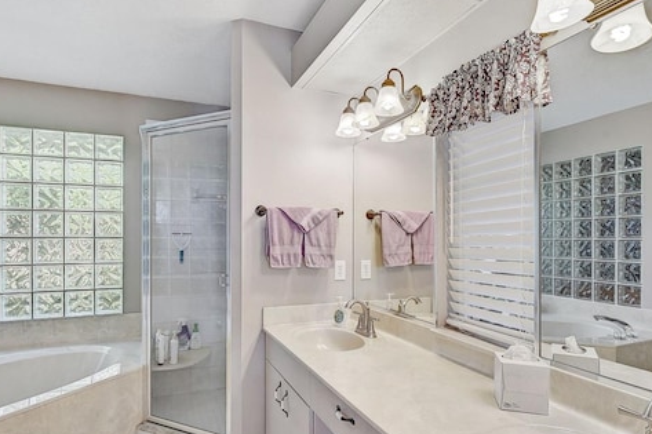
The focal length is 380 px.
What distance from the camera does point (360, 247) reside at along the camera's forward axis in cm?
230

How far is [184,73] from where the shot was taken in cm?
285

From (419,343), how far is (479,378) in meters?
0.42

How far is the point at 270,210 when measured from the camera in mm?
2110

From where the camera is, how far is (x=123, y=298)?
3.05 metres

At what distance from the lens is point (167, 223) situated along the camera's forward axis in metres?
2.68

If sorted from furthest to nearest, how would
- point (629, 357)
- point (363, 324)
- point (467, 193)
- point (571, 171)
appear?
point (363, 324), point (467, 193), point (571, 171), point (629, 357)

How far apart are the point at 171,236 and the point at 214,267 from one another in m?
0.44

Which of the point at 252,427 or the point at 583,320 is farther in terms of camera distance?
the point at 252,427

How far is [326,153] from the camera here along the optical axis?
92.3 inches

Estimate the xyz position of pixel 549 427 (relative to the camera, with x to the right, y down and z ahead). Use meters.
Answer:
(0.59, 0.56, 0.98)

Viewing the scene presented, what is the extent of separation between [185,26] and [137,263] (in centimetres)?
190

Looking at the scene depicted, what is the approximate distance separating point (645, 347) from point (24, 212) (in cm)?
364

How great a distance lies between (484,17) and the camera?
5.07ft

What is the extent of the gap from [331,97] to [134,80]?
164 cm

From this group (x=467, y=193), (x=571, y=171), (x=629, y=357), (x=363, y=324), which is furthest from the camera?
(x=363, y=324)

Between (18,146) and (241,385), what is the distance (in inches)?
98.1

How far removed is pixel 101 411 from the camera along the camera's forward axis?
2177mm

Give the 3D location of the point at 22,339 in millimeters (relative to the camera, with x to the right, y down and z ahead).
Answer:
(-2287, 928, 2720)

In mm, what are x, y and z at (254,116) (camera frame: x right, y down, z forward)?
(-409, -563, 2162)

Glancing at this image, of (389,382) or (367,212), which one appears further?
(367,212)

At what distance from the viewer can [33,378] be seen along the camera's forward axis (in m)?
2.55

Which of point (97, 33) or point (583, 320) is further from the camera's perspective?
point (97, 33)
